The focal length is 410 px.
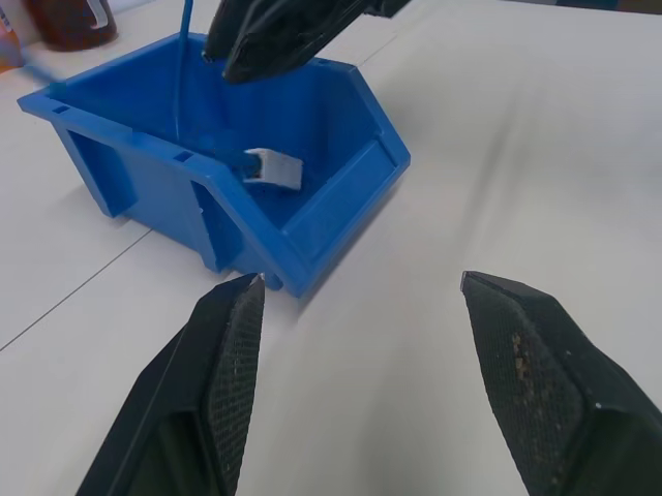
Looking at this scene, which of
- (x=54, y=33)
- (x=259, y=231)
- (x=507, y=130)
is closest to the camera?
(x=259, y=231)

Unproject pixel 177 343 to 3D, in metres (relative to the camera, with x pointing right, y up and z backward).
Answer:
(-0.026, -0.016, -0.070)

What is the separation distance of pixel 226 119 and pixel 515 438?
10.99 inches

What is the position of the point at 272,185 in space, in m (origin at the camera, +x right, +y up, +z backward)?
(-0.037, 0.040, -0.256)

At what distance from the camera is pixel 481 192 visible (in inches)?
10.44

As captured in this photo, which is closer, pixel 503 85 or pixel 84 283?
pixel 84 283

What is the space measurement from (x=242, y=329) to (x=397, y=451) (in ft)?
0.346

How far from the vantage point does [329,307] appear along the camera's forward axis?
209 millimetres

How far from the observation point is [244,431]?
0.254 ft

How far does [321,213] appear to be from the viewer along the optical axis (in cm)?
19.1

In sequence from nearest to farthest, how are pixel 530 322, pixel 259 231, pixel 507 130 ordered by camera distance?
1. pixel 530 322
2. pixel 259 231
3. pixel 507 130

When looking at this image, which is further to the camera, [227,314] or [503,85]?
[503,85]

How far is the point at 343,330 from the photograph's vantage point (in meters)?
0.199

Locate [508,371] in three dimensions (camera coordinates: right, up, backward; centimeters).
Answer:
(3.4, -2.3, -7.7)

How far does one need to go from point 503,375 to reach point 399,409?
0.095 m

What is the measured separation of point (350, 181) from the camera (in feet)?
0.678

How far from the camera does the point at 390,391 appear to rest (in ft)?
0.566

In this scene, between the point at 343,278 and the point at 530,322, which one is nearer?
the point at 530,322

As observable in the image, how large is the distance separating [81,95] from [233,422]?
239mm

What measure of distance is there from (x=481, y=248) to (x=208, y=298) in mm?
186

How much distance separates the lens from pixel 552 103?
1.127 feet

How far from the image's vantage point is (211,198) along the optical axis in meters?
0.185

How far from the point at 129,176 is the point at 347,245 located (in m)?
0.124
